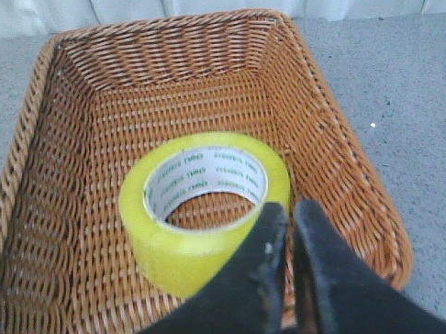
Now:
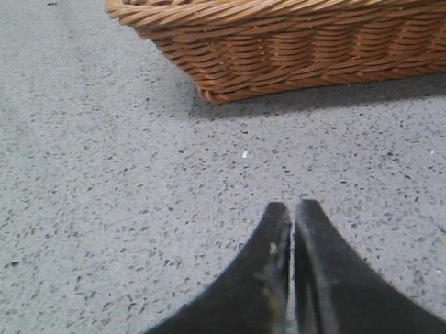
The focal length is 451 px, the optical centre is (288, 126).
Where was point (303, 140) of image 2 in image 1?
out of view
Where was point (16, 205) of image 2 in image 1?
out of view
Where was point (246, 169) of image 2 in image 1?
out of view
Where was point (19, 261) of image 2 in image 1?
out of view
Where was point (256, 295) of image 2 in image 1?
on the gripper
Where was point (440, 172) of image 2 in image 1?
out of view
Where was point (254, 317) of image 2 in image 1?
on the gripper
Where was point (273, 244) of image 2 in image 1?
on the gripper
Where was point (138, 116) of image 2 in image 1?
out of view
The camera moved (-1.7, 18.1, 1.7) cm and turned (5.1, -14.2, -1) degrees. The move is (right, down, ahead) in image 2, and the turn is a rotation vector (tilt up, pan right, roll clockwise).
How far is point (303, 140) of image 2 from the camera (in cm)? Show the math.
In image 1: out of view, so can't triangulate
Depth by eye ~ 22.4 cm
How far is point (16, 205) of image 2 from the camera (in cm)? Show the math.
In image 1: out of view, so can't triangulate
Depth by eye ~ 21.0 cm
